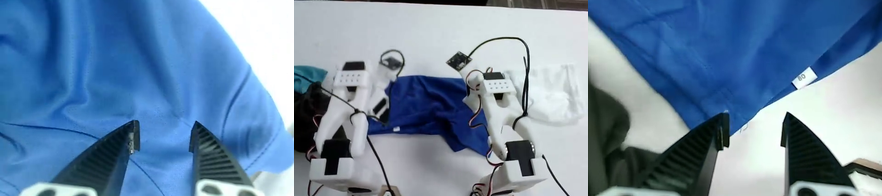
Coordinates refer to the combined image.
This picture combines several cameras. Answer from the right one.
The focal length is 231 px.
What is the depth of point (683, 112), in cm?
16.9
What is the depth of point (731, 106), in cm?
16.4
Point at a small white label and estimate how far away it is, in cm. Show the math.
Pixel: (804, 78)
Endpoints: (795, 87), (813, 72)
Apparent size = √((813 - 795)² + (87 - 72)²) = 23 px
Actual size ≈ 1.6 cm
Depth = focal length · actual size / apparent size = 231 · 1.6 / 23 = 16.1 cm
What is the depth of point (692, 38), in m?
0.142
